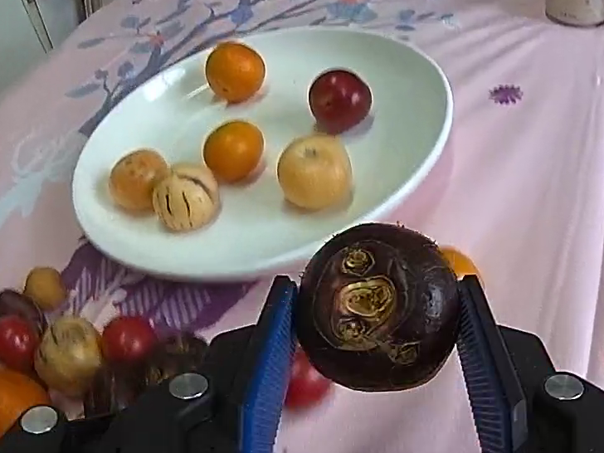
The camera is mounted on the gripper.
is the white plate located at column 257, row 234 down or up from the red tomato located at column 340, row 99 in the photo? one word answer Down.
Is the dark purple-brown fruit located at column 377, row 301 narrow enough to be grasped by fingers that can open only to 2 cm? No.
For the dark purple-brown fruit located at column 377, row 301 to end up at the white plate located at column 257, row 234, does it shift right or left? Left.
